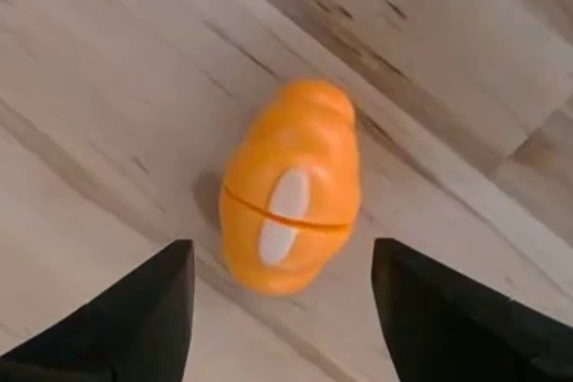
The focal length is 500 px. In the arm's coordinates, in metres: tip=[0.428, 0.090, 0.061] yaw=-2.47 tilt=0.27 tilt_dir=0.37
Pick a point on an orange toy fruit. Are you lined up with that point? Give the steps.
Orange toy fruit: pixel (291, 194)
Going straight down, the gripper lands at: (311, 207)
Error right in the picture ≈ -0.006 m
Error up in the picture ≈ 0.004 m
Picture right, in the arm's axes = (cos(yaw), sin(yaw)) = (cos(-2.47), sin(-2.47)) = (-0.783, -0.622)
Picture up, in the arm's axes = (-sin(yaw), cos(yaw)) = (0.622, -0.783)
Move = error right × picture right + error up × picture up = -0.006 × (-0.783, -0.622) + 0.004 × (0.622, -0.783) = (0.007, 0.001) m
Target = tip + move = (0.428, 0.090) + (0.007, 0.001) = (0.435, 0.091) m
Distance to move = √(0.007² + 0.001²) = 0.007 m
Lined up (within 0.02 m)? 0.007 < 0.02, so yes
